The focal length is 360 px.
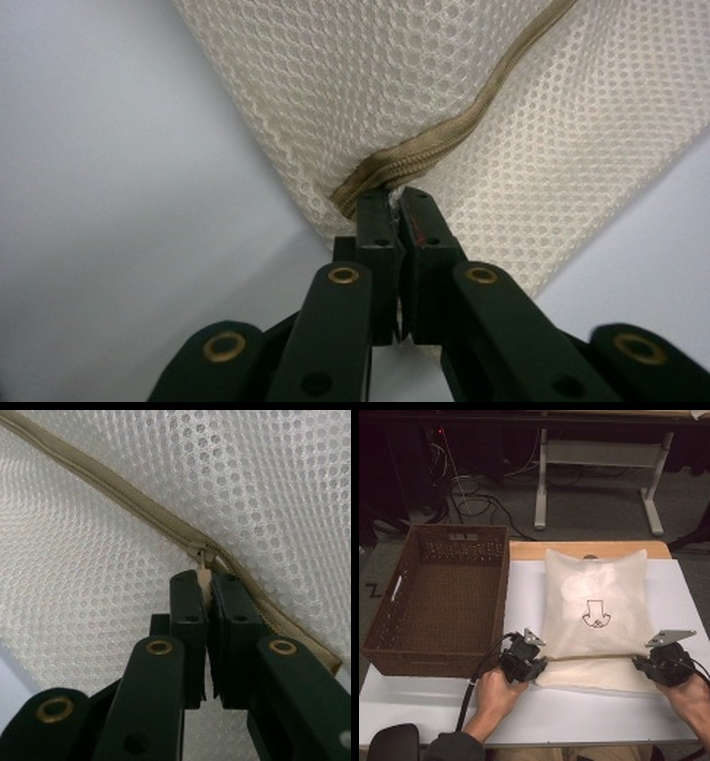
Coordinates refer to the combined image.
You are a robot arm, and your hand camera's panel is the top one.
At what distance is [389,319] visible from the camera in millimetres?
79

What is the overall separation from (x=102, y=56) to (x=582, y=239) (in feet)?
0.576

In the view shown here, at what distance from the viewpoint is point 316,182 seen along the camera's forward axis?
4.01 inches

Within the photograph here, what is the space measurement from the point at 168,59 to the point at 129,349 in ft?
0.318

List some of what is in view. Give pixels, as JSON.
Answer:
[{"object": "mesh bag", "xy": [377, 75]}]

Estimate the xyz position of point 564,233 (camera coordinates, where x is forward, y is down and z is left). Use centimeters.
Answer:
(11.2, 1.0, -6.5)

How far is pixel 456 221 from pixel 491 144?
0.029m

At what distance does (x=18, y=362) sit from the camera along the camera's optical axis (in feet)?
0.314

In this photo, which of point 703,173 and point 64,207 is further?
point 703,173

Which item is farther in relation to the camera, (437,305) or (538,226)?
(538,226)

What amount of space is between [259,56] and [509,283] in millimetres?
82

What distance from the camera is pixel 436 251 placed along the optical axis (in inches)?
2.94

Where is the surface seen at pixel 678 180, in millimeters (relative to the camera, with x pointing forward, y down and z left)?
(151, -9, -136)

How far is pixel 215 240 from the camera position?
0.114 meters

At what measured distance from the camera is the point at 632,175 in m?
0.136

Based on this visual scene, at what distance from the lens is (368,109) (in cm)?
10.7

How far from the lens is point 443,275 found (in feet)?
0.248
